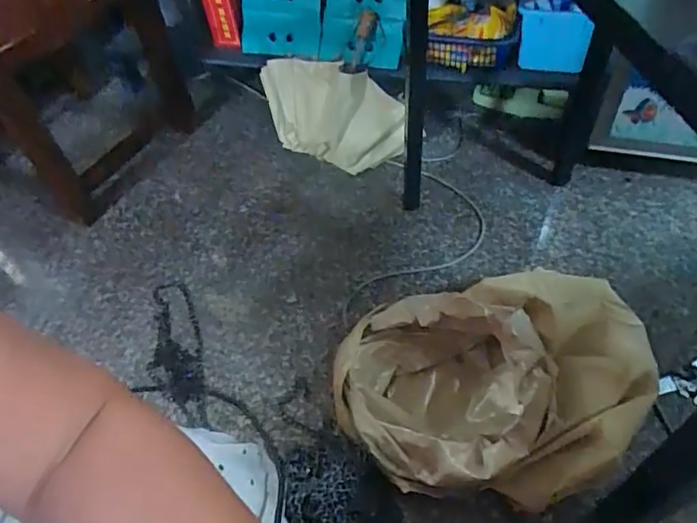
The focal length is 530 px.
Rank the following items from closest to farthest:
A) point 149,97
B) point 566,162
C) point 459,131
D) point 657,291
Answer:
point 657,291 < point 566,162 < point 459,131 < point 149,97

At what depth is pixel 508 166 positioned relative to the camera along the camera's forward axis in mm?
1252

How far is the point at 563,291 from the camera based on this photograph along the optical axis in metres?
0.833

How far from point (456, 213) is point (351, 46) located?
511 millimetres

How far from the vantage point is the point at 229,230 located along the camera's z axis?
1.200 meters

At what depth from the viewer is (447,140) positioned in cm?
129.4

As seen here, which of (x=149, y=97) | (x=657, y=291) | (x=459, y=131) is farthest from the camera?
(x=149, y=97)

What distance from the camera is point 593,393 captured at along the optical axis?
760mm

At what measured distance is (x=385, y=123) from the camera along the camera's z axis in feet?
3.966

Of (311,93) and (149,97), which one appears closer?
(311,93)

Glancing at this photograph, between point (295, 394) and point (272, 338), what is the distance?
12.8 cm

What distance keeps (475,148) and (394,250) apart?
36.8cm

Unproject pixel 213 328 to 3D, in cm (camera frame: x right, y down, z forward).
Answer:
(-25.9, 12.8, 103.2)

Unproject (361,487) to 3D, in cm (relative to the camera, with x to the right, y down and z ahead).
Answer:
(1.8, 30.5, 71.6)

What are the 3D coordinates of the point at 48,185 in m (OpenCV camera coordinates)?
(-0.705, -0.179, 1.282)

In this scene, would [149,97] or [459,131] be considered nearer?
[459,131]

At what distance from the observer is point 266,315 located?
104.4 cm

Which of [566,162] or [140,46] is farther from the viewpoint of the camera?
[140,46]

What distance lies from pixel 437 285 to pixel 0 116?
1.068 m

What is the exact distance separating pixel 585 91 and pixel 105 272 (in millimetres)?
1134

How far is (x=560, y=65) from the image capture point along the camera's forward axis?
3.905ft

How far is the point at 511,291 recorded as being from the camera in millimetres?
867

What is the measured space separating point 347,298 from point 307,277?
0.109 m
